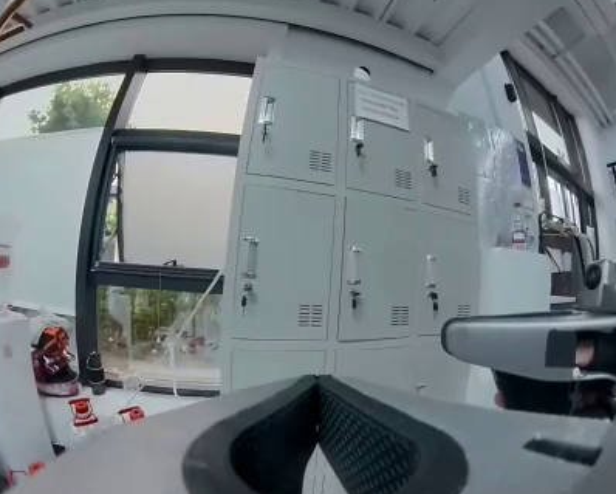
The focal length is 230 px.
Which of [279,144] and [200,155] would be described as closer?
[279,144]

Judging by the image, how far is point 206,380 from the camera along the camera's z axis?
127.0cm

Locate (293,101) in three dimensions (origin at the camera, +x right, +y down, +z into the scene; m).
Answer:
(-0.047, -0.459, 0.677)

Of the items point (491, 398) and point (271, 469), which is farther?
point (491, 398)

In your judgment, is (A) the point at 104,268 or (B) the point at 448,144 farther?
(A) the point at 104,268

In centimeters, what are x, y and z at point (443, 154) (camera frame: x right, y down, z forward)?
(51.6, -36.3, 79.7)

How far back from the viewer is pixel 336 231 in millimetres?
663

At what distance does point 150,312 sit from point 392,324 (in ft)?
4.600

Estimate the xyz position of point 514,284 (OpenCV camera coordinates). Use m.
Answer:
(0.835, 0.139, 0.752)

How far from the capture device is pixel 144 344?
1253 mm

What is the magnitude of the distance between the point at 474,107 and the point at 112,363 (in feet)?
10.742

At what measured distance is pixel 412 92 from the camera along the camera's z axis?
4.486ft

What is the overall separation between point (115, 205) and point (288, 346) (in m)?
1.453

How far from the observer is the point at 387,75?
1333mm

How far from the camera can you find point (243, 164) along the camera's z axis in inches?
24.56

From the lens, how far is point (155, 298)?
129.2 cm

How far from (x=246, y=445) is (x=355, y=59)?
1804mm

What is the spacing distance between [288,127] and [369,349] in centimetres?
70.7

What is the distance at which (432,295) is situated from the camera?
0.720m

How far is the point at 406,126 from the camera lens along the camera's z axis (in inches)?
30.09

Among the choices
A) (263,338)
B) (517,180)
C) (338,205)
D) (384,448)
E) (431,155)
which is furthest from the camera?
(517,180)

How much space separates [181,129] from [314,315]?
143.9 cm

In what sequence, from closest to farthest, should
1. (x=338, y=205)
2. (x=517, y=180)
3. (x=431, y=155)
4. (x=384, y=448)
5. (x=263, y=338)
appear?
1. (x=384, y=448)
2. (x=263, y=338)
3. (x=338, y=205)
4. (x=431, y=155)
5. (x=517, y=180)
